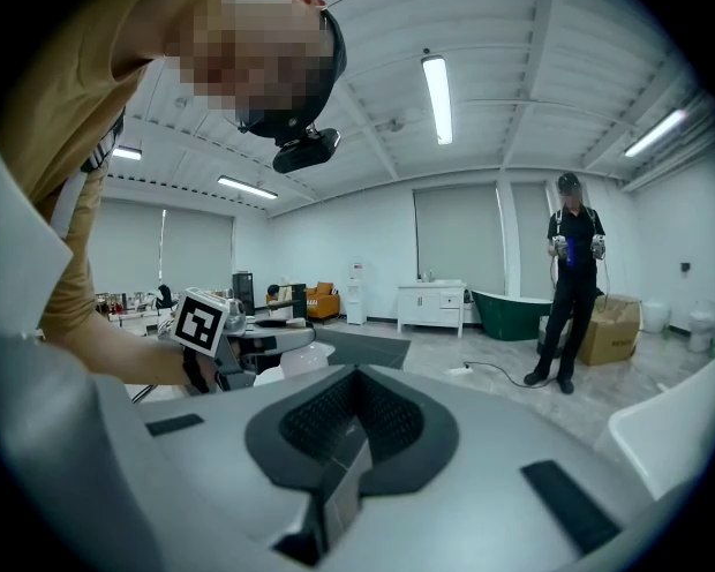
Okay, the spot at (353, 167) versus the green bathtub: which one's closer to the camera?
the green bathtub
Depth of the spot at (464, 266) from the viewer? Use feet.
9 feet
